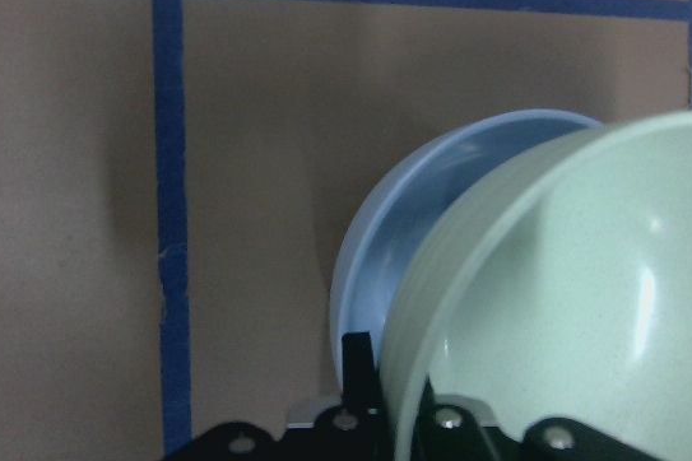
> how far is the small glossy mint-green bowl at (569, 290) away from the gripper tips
Something like 59 mm.
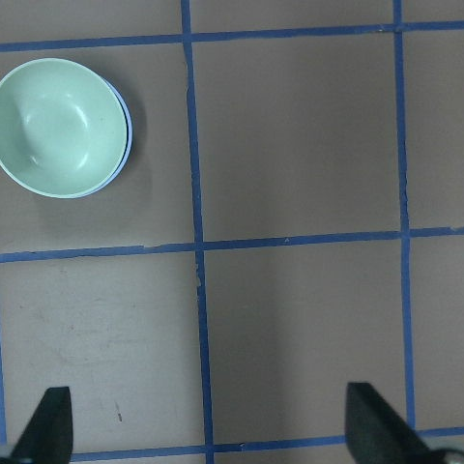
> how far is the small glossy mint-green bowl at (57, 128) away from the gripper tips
Something like 405 mm.
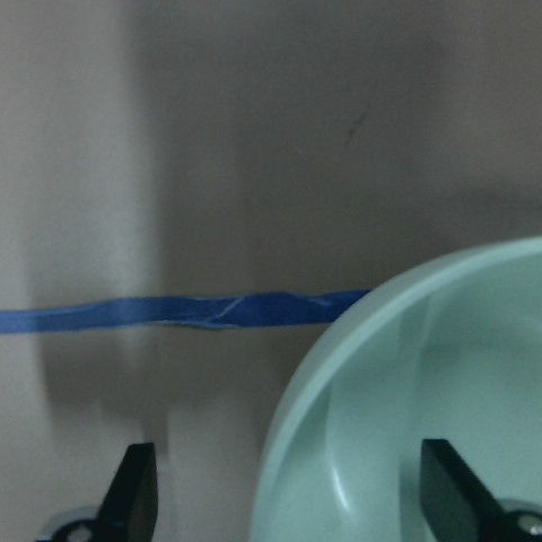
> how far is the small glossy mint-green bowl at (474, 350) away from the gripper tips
Something like 67 mm.
